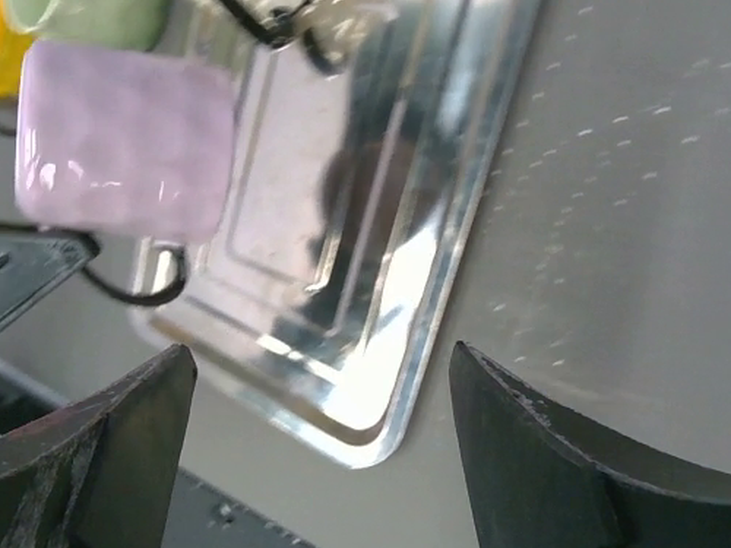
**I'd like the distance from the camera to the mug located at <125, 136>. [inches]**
9.2 in

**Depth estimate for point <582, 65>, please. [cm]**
28.1 cm

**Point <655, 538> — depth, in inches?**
2.3 in

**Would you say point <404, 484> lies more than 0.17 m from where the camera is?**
Yes

